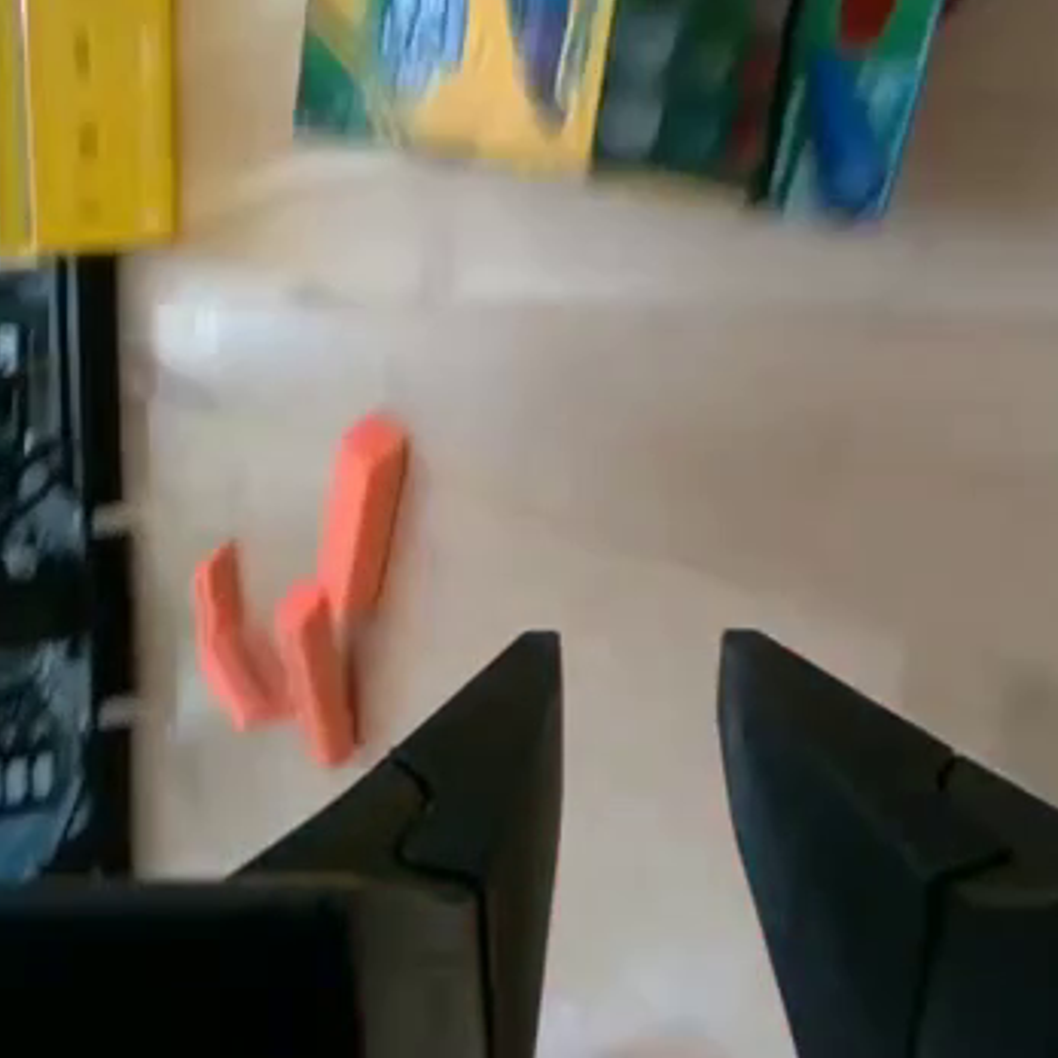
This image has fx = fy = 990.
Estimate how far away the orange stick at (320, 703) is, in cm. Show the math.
Physical size: about 5.7 cm
Edge pixels: (296, 587), (333, 766)
Size in the image = sqrt((333 - 296)^2 + (766 - 587)^2) = 183 px
Distance from the camera = focal length * physical size / size in the image = 990 * 5.7 / 183 = 30.8 cm
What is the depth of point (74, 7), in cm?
38.7
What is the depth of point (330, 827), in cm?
6.4
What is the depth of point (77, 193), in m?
0.405
